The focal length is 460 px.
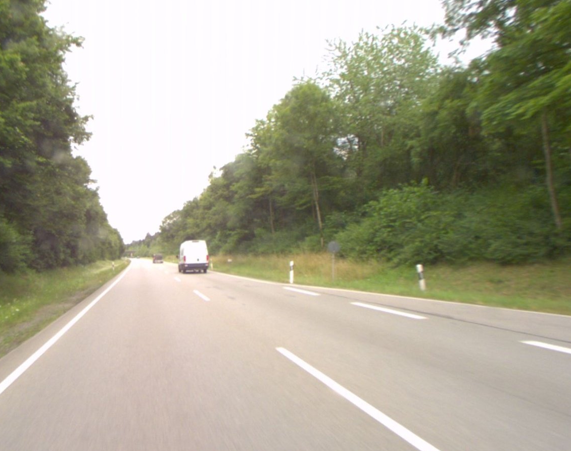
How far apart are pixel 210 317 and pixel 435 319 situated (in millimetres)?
5014

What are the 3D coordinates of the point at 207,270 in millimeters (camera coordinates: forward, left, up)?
(33381, 5878, -3289)

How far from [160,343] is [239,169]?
1727 inches

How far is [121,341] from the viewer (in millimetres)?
8214

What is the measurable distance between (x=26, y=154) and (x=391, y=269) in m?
18.2

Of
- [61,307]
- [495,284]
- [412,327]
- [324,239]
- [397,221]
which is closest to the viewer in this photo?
[412,327]

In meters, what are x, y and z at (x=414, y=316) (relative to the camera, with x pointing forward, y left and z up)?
(12.38, -2.82, -2.22)

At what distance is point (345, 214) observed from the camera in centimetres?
3584

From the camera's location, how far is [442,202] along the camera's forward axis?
27.5 meters

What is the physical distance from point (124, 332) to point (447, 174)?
28.4m

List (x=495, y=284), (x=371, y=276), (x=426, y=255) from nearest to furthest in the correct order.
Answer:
(x=495, y=284)
(x=426, y=255)
(x=371, y=276)

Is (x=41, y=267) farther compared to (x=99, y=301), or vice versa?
(x=41, y=267)

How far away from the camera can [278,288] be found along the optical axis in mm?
20641

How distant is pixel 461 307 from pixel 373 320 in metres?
3.61

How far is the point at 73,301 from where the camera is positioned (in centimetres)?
1564

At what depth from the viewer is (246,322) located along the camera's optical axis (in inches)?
430

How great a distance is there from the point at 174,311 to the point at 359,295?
285 inches

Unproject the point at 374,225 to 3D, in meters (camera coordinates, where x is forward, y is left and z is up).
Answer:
(27.88, -4.26, -0.09)

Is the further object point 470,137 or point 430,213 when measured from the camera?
point 470,137

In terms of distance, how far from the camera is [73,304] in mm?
14551

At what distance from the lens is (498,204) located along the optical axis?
965 inches

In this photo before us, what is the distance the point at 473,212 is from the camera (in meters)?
24.7

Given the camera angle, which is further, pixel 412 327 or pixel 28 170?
pixel 28 170
